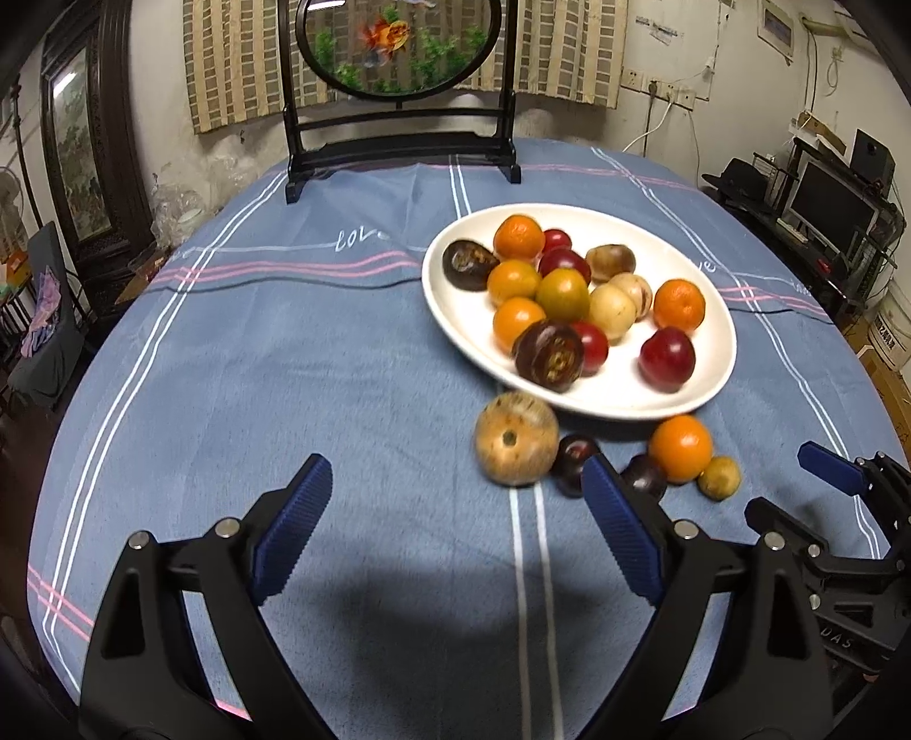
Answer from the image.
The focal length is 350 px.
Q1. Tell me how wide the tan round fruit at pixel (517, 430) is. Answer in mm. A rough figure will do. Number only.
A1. 42

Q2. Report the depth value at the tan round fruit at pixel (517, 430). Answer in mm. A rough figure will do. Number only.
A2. 163

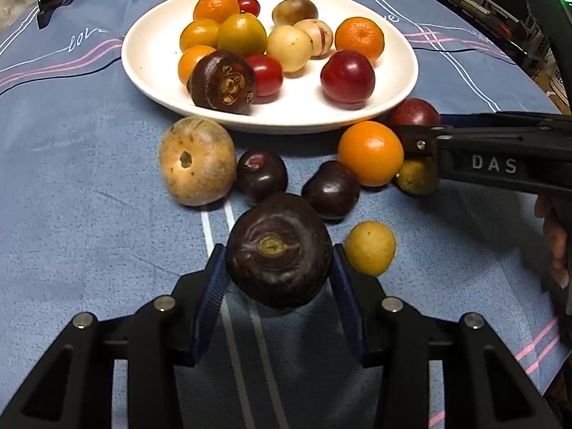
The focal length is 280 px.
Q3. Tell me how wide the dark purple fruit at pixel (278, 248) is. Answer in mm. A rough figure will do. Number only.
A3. 43

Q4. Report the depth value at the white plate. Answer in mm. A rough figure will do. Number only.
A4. 213

